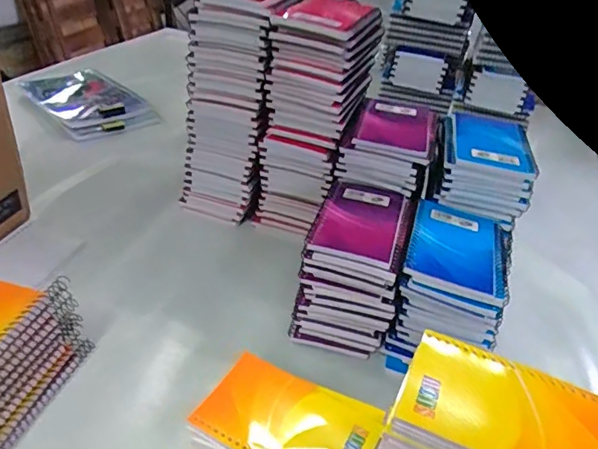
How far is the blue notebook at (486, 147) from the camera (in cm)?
57.2
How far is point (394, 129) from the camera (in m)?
0.584
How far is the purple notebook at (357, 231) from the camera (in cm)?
52.5
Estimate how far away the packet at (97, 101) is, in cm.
92.1
